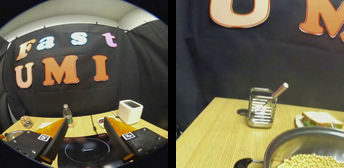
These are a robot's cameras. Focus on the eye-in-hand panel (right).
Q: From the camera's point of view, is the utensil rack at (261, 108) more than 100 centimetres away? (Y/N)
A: N
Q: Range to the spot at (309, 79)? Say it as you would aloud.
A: seventy-three centimetres
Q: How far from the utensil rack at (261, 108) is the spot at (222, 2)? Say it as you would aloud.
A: sixty-one centimetres
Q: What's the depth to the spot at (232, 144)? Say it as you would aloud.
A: thirty-one centimetres
